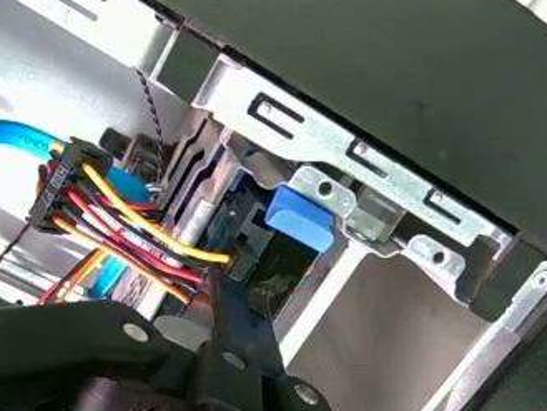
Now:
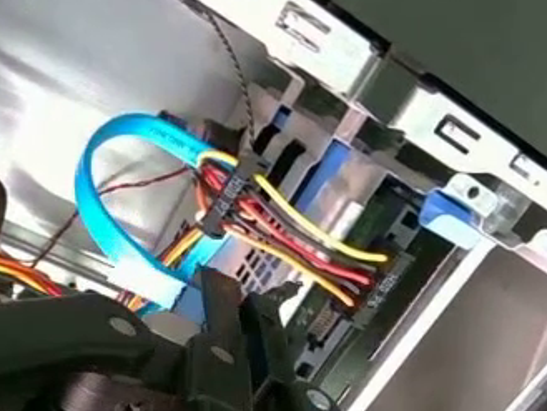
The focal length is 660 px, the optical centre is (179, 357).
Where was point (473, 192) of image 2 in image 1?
[324, 187]
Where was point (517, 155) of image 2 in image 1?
[354, 142]
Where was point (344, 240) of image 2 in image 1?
[195, 242]
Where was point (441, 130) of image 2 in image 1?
[256, 111]
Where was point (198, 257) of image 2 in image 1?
[111, 270]
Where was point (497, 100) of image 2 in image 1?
[312, 77]
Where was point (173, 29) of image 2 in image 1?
hidden
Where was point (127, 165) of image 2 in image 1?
hidden
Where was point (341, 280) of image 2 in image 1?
[184, 282]
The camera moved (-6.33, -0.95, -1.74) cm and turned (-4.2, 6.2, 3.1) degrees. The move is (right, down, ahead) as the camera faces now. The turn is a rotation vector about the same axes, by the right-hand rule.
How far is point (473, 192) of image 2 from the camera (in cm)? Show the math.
Same point in image 1: (324, 187)
Lens distortion: small
Without the rotation = (324, 187) rotated by (4.2, -6.2, -3.1) degrees = (242, 132)
Parallax in x = 242 − 473 = -231 px
Pixels from centre = 242 − 179 = 63 px
Depth = (focal length × move right − pixels from centre × move ahead) ÷ parallax = (660 × (-6.33) − 63 × (-1.74)) ÷ (-231) = (-4177.8 − (-109.62)) ÷ (-231) = -4068.18 ÷ (-231) = 17.6 cm
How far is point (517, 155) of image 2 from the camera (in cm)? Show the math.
Same point in image 1: (354, 142)
Lens distortion: small
Without the rotation = (354, 142) rotated by (4.2, -6.2, -3.1) degrees = (270, 85)
Parallax in x = 270 − 517 = -247 px
Pixels from centre = 270 − 179 = 91 px
Depth = (focal length × move right − pixels from centre × move ahead) ÷ parallax = (660 × (-6.33) − 91 × (-1.74)) ÷ (-247) = (-4177.8 − (-158.34)) ÷ (-247) = -4019.46 ÷ (-247) = 16.3 cm
